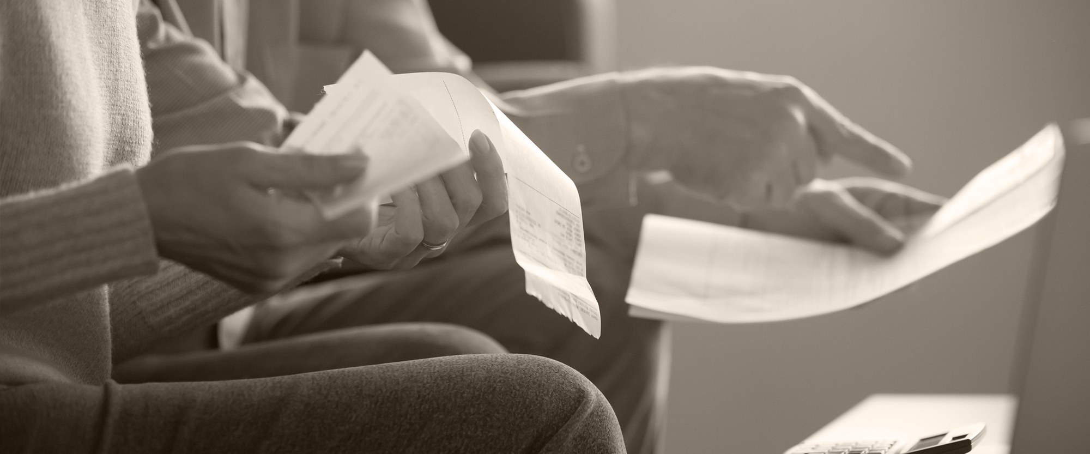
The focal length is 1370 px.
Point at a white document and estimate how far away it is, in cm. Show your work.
Position in the image: (831, 268)
Endpoints: (629, 301), (1054, 197)
Size in pixels = √((1054 − 629)² + (301 − 197)²) = 438 px
Physical size ≈ 27.0 cm
Depth = focal length × physical size ÷ size in pixels = 1370 × 27.0 ÷ 438 = 84.5 cm
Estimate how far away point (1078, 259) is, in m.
0.62
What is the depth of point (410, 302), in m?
1.01
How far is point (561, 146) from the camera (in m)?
0.91
